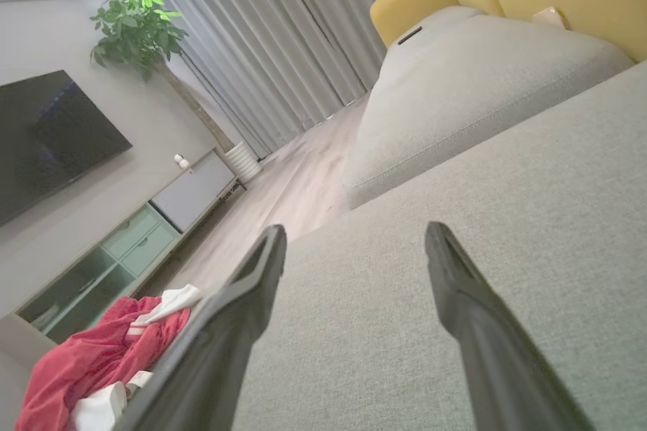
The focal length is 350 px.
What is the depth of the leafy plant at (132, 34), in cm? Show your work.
True size ≈ 76.1 cm
Edges: (99, 64), (163, 8)
Size in the image = √((163 − 99)² + (64 − 8)²) = 85 px
Distance = focal length × true size / size in the image = 350 × 76.1 / 85 = 313.4 cm
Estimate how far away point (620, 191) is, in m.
0.235
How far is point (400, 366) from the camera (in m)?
0.229
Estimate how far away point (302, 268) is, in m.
0.429
